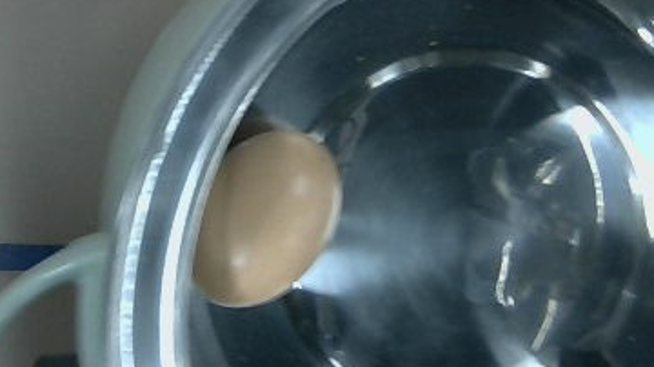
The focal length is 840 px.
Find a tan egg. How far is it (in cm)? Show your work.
Position in the image: (273, 200)
Endpoints: (247, 305), (291, 131)
Size in pixels = √((291 - 247)² + (305 - 131)²) = 179 px
Real size ≈ 5.4 cm
Distance from the camera = focal length × real size / size in pixels = 840 × 5.4 / 179 = 25.3 cm
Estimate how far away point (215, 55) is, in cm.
18.9
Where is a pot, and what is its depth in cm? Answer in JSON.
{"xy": [547, 42], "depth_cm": 29.1}
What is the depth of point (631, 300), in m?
0.305
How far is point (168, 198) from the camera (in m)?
0.190
